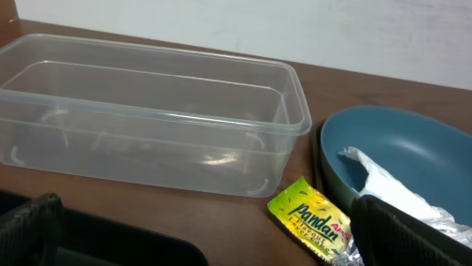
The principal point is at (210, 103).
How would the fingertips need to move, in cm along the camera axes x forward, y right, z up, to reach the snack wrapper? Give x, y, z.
[17.4, 8.7, -6.4]
